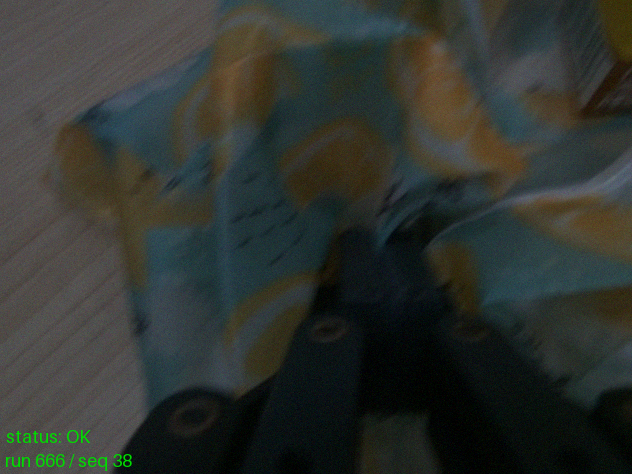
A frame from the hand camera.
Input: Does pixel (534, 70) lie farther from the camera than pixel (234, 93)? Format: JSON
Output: {"value": true}
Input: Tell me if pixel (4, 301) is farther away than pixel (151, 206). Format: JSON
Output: {"value": true}
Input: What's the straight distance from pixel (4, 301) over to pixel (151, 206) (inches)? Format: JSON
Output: {"value_in": 3.3}
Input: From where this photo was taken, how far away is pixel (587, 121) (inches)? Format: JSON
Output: {"value_in": 4.7}
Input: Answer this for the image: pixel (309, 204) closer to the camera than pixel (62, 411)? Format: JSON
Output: {"value": true}
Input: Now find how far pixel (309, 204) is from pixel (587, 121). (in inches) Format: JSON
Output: {"value_in": 3.5}
